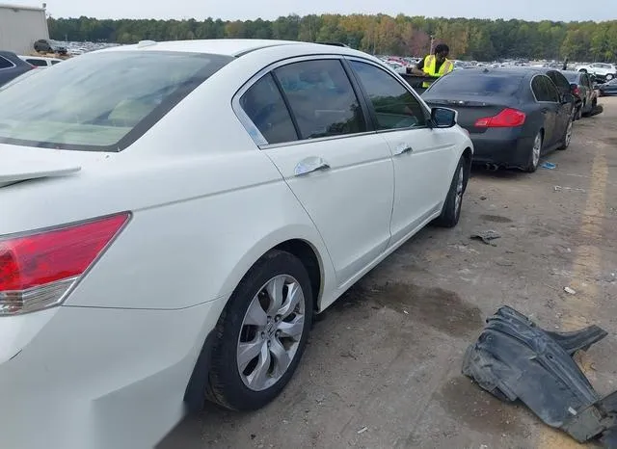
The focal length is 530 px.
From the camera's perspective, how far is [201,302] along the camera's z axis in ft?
6.31

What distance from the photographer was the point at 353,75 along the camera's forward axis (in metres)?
3.32

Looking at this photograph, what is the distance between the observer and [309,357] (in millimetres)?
3018

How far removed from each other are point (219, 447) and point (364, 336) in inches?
48.0

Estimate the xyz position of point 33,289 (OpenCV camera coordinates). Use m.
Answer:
(-0.77, 0.18, 1.48)

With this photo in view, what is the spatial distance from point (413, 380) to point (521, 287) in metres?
1.63

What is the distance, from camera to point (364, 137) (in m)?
3.20

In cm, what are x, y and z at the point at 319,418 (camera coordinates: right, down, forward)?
(5, 92, 253)

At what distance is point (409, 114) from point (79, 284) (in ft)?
9.84

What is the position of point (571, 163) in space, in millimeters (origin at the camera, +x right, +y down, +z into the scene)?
(4644, -1082, 9406)

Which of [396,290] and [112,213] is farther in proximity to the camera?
[396,290]

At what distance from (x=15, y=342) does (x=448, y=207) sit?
4.23m

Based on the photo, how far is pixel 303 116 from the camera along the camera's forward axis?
9.06 feet

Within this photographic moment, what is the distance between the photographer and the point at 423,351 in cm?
312

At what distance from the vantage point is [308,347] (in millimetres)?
3123

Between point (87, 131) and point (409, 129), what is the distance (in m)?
2.38

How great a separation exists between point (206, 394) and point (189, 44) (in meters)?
1.82

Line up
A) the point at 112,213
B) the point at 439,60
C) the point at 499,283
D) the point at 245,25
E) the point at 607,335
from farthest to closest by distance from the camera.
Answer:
the point at 245,25
the point at 439,60
the point at 499,283
the point at 607,335
the point at 112,213

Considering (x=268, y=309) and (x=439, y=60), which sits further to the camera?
(x=439, y=60)

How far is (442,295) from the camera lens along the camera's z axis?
3869 millimetres

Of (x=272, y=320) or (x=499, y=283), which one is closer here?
(x=272, y=320)

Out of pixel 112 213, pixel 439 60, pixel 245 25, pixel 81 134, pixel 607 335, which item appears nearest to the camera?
pixel 112 213

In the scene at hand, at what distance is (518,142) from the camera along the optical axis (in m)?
7.27
